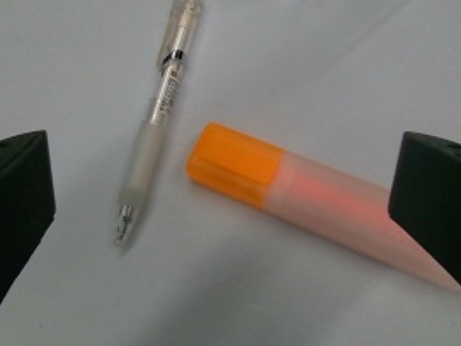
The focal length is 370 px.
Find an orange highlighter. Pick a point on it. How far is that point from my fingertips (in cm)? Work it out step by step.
Where the fingertips would meet: at (227, 166), depth ≈ 11.4 cm
Orange highlighter: at (310, 196), depth ≈ 14.2 cm
Ahead = object depth − fingertip depth = 14.2 − 11.4 = 2.8 cm
Right of the fingertips ≈ 3.5 cm
Down from the fingertips ≈ 1.4 cm
Straight-line distance = √(ahead² + right² + down²) = √(2.8² + 3.5² + 1.4²) = 4.7 cm
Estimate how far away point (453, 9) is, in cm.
19.2
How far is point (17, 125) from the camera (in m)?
0.189
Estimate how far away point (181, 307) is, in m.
0.146
